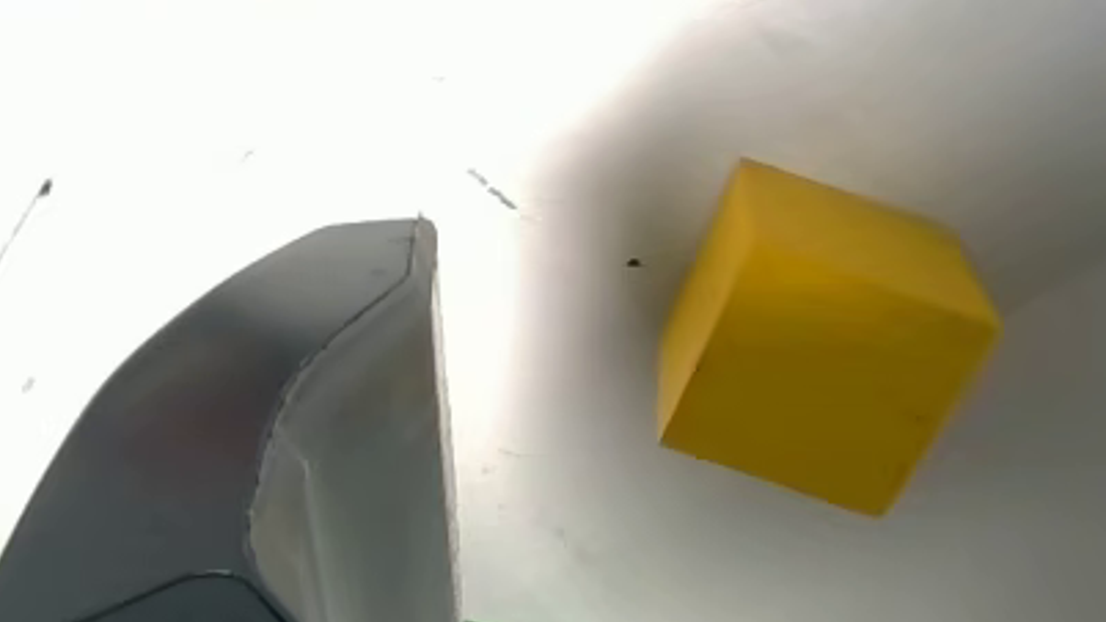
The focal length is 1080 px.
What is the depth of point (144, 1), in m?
0.20
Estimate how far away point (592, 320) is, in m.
0.22
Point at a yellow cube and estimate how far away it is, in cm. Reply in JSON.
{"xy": [832, 326], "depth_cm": 16.6}
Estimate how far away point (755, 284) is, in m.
0.17
